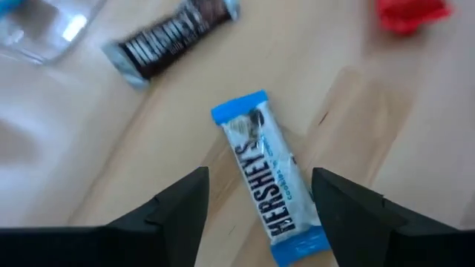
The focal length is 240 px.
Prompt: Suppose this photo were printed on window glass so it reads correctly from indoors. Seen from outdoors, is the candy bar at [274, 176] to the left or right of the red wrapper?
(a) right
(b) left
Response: (a) right

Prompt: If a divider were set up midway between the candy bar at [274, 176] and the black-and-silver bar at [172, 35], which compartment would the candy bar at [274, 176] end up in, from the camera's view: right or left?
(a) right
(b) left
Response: (a) right

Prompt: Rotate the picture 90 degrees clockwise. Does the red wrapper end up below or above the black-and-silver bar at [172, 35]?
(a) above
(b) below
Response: (b) below

